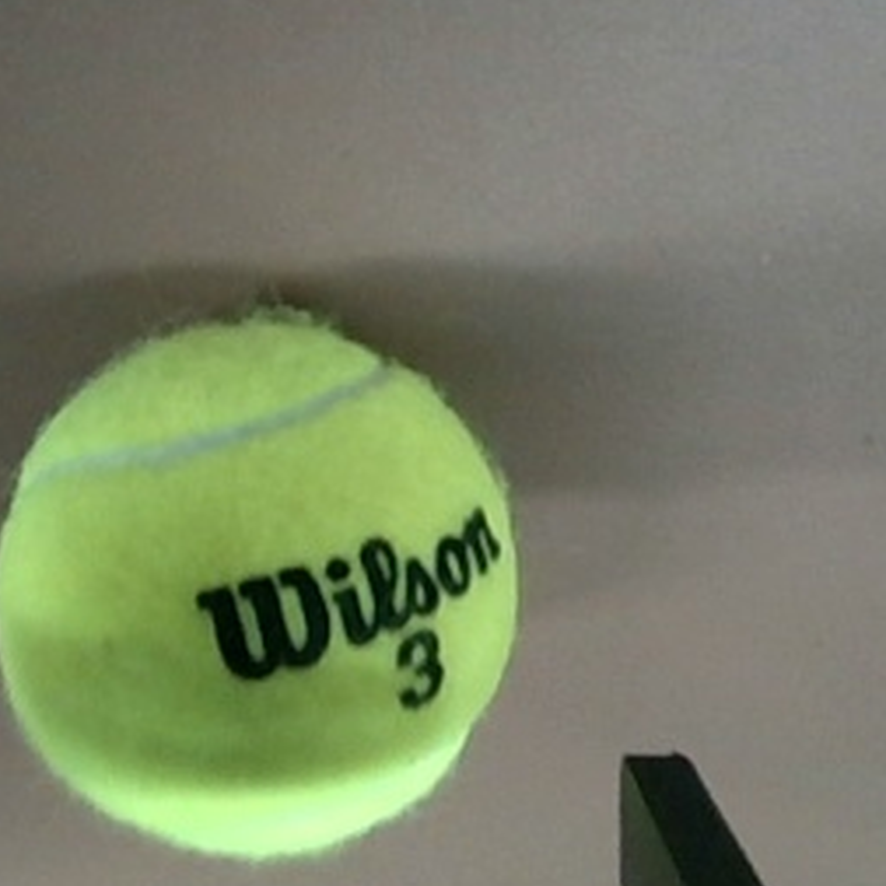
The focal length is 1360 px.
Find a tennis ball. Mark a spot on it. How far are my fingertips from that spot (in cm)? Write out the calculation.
Where the fingertips would meet: at (223, 786), depth ~ 16.4 cm
Tennis ball: at (253, 558), depth ~ 14.8 cm
Forward = object depth - fingertip depth = 14.8 - 16.4 = -1.6 cm
Right of the fingertips ~ 0.4 cm
Down from the fingertips ~ -3.1 cm
Straight-line distance = sqrt(forward**2 + right**2 + down**2) = sqrt((-1.6)**2 + 0.4**2 + (-3.1)**2) = 3.5 cm
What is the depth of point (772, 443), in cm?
20.5
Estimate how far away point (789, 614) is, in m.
0.223
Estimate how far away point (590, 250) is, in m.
0.189
